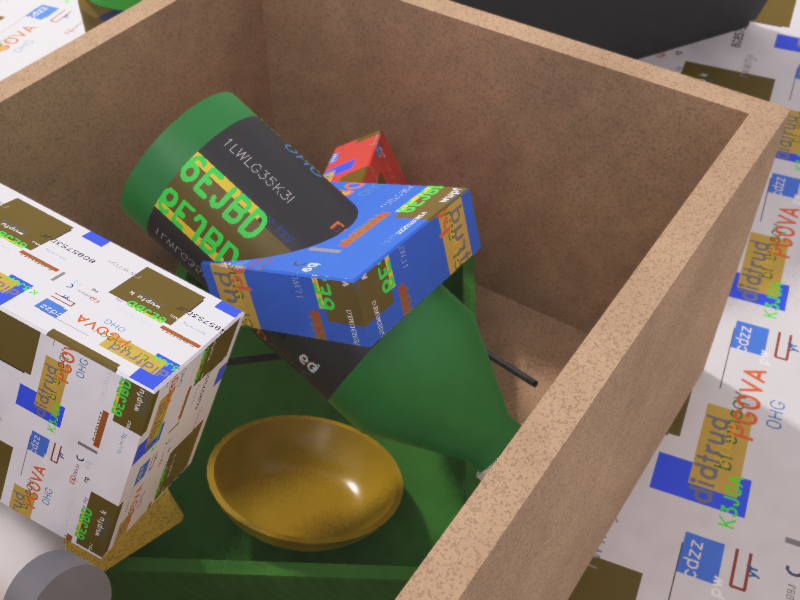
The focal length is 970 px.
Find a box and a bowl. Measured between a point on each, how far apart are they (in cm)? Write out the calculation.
Box: at (356, 266), depth ≈ 34.6 cm
Bowl: at (304, 482), depth ≈ 46.9 cm
Gap across the image ≈ 10.5 cm
Depth gap = 46.9 - 34.6 = 12.3 cm
Straight-line distance = √(gap across the image² + depth gap²) = √(10.5² + 12.3²) = 16.2 cm
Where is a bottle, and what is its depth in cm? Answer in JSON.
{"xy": [286, 207], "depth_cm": 37.4}
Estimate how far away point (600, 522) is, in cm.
42.7
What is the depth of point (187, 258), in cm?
38.6
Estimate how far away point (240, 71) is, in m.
0.55
